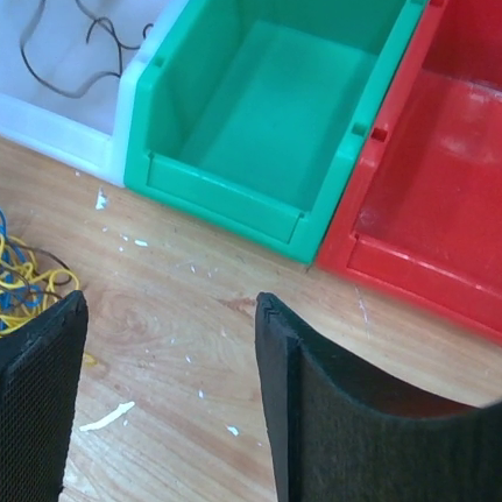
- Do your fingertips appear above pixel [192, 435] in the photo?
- Yes.
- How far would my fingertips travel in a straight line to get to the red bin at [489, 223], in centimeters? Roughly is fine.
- 24 centimeters.
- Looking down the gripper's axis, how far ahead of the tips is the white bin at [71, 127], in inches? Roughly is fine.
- 7 inches.
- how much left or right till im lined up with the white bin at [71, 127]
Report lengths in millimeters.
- 68 millimeters to the left.
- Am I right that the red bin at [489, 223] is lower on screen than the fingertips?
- No.
